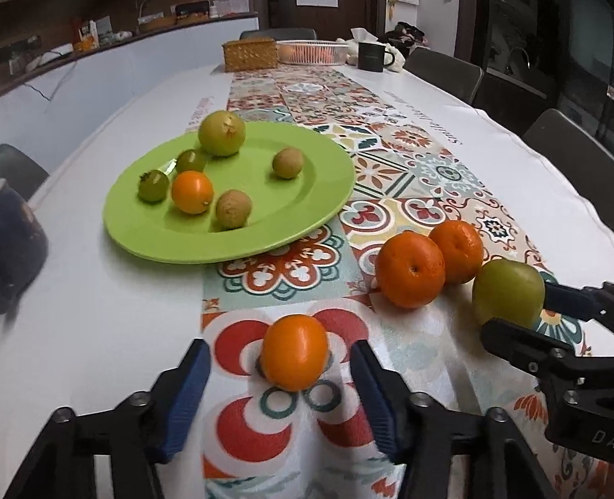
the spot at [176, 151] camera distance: 270mm
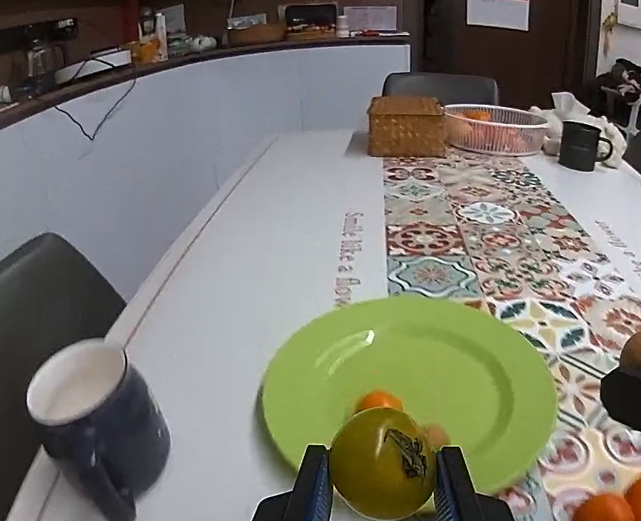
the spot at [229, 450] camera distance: 305mm
